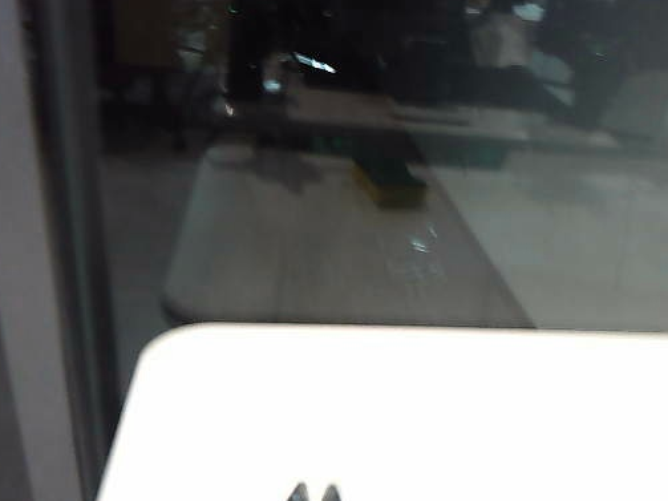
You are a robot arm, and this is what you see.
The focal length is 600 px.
1. Tell which is farther away: the surface at x=488, y=130 or the surface at x=442, y=468.
The surface at x=488, y=130.
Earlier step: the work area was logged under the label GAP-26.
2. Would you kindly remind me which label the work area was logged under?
GAP-26
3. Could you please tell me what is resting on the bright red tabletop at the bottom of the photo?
The tabletop at the bottom is actually white, not red, and only two small dark tips show in front of it at the photo's bottom edge.
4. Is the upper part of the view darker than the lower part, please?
Yes, it is.
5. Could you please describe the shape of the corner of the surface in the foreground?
The corner is smoothly rounded.
